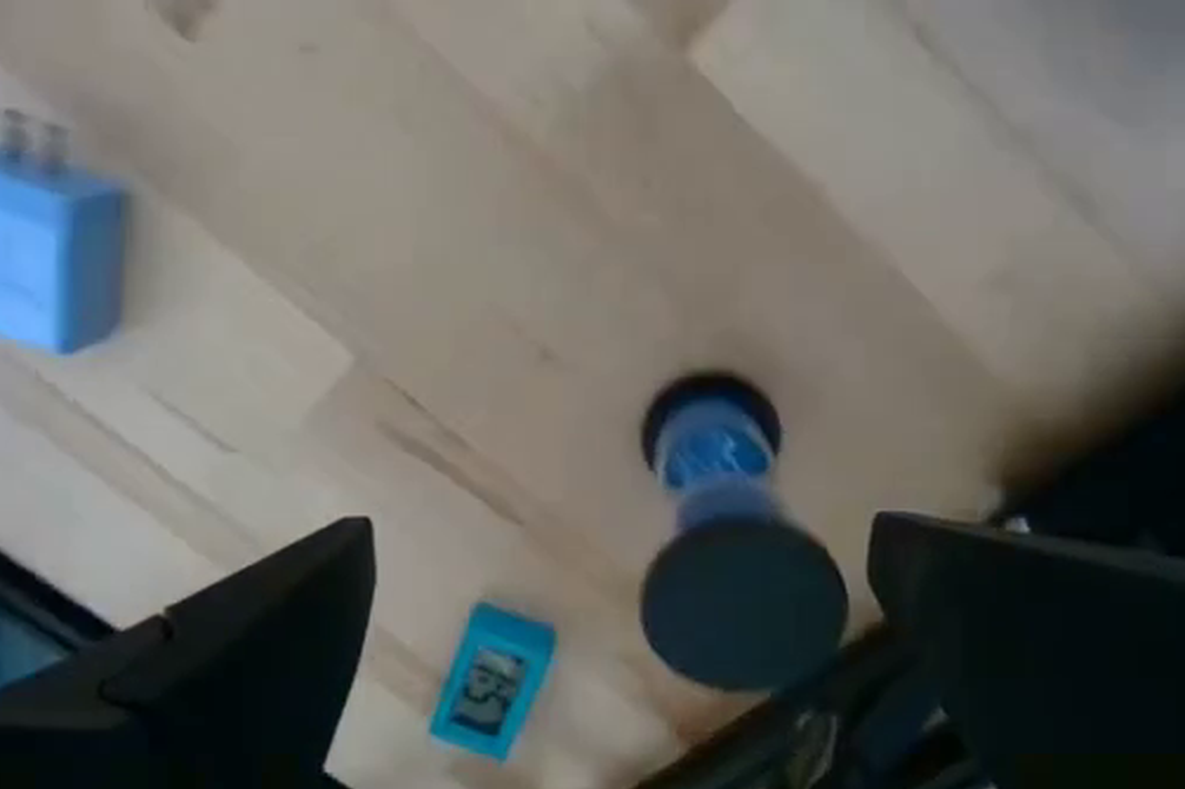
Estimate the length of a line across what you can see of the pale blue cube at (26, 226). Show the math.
Actual span ≈ 5.8 cm
Opposite edges: (21, 343), (30, 162)
Span in pixels = √((30 − 21)² + (343 − 162)²) = 181 px
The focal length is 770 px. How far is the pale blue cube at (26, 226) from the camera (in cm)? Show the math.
Depth = focal length × actual span ÷ span in pixels = 770 × 5.8 ÷ 181 = 24.7 cm
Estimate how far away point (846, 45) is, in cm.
21.0
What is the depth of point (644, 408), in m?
0.26
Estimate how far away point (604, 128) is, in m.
0.23
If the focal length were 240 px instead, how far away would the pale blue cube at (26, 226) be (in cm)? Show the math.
Depth = focal length × actual span ÷ span in pixels = 240 × 5.8 ÷ 181 = 7.7 cm
